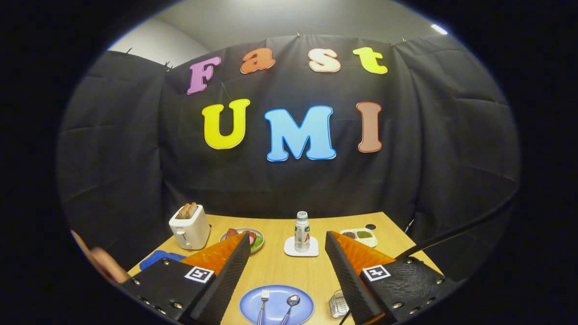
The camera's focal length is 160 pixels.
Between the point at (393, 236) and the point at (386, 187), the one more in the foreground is the point at (393, 236).
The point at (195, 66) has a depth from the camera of 832 millimeters.
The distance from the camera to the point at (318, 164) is 806 millimeters.
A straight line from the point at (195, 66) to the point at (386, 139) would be 1409 millimeters long.
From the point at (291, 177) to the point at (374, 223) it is 523 millimeters.
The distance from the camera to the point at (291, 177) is 836 millimeters.
